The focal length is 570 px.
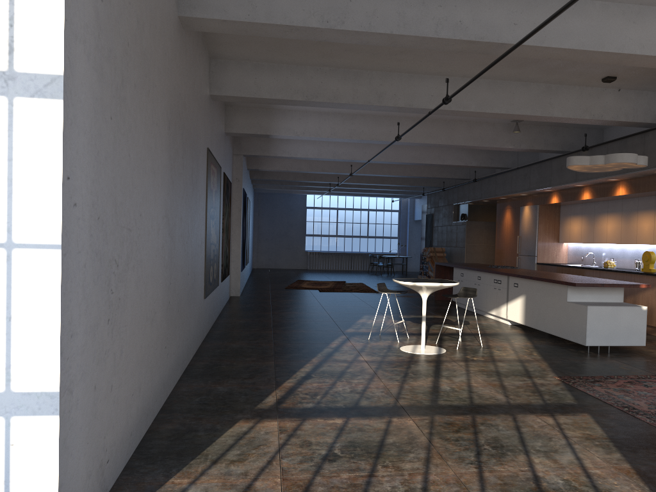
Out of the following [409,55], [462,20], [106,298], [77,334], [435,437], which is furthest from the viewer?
[409,55]

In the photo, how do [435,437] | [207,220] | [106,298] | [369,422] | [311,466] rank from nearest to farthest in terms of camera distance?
[106,298] < [311,466] < [435,437] < [369,422] < [207,220]

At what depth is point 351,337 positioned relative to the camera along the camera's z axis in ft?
27.9

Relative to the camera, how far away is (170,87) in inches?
191

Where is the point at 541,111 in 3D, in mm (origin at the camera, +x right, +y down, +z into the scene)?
(2925, -2275, 8765)

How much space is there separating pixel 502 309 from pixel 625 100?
4.07 m

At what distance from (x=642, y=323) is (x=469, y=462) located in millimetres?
5245

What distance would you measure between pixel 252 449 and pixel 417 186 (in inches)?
676

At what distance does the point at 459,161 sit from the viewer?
47.9ft

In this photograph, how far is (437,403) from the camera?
204 inches

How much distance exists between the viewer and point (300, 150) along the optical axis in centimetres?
1399

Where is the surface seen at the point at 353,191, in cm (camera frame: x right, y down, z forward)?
(5, -280, 2384)

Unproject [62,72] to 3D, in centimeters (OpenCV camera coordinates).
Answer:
(-121, -77, 236)

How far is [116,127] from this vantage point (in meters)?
3.20

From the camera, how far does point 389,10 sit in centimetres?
546

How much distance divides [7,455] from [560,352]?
276 inches

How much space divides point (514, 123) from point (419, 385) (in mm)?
7650

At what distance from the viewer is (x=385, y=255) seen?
25.7 meters

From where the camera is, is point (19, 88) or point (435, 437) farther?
point (435, 437)

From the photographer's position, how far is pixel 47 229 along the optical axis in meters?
2.37

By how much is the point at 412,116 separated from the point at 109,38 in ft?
29.2

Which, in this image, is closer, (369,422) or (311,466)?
(311,466)

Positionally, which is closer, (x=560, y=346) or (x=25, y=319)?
(x=25, y=319)
